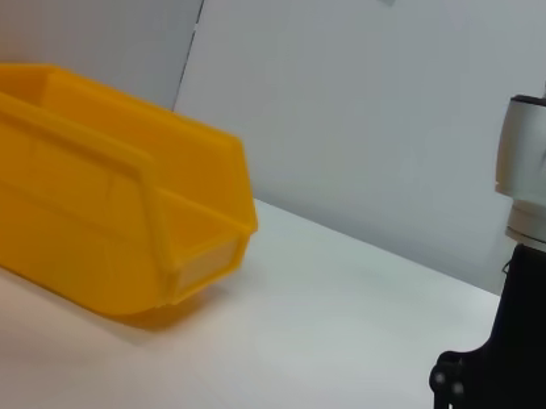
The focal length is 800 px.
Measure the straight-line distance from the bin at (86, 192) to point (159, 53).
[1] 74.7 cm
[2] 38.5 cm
[2]
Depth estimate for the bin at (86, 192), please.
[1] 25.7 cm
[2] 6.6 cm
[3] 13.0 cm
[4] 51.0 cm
[4]
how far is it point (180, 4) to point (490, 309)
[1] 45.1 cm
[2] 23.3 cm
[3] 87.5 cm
[1]
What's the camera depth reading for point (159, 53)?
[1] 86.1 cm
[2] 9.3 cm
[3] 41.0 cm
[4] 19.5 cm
[1]
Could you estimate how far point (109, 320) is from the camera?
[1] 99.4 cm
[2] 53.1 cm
[2]
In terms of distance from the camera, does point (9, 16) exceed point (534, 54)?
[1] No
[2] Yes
[1]
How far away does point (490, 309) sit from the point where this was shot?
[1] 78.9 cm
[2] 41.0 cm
[1]
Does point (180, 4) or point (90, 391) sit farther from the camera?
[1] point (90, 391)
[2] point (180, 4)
[2]
